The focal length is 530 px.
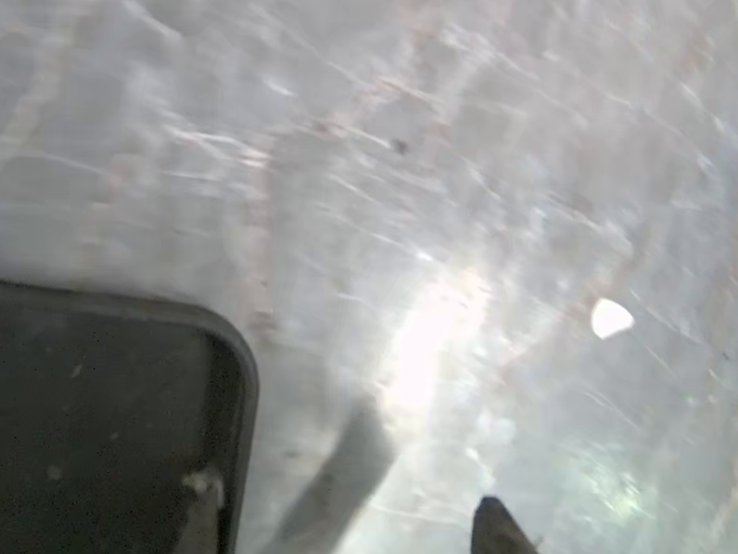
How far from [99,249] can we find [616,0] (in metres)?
0.135

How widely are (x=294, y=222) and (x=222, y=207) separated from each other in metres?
0.014

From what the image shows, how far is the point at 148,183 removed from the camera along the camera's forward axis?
0.093 meters

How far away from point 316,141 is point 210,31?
0.092ft

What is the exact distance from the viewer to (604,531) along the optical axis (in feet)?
0.479

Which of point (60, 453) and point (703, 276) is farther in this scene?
point (703, 276)

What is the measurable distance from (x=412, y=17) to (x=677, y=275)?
98 mm

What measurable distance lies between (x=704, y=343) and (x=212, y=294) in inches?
5.35

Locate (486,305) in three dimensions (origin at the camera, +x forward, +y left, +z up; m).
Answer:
(0.126, -0.027, -0.005)

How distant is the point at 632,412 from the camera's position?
14.7 cm

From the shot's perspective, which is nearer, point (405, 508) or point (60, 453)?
point (60, 453)

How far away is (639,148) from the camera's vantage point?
0.464 ft

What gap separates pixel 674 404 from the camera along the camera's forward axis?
0.154m

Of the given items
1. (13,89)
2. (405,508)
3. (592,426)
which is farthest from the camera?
(592,426)

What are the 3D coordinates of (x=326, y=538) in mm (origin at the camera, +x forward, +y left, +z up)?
(114, 9, -49)

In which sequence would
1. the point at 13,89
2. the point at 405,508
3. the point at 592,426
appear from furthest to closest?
the point at 592,426, the point at 405,508, the point at 13,89

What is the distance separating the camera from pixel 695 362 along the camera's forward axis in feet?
0.511

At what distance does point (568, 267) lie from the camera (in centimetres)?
13.5

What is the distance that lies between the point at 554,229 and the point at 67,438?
0.111m

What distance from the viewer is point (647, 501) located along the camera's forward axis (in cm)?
15.2

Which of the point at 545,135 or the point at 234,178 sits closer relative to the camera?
the point at 234,178

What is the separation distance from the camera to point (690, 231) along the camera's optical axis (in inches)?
5.97

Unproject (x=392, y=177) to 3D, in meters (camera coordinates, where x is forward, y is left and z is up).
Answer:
(0.113, -0.005, 0.020)
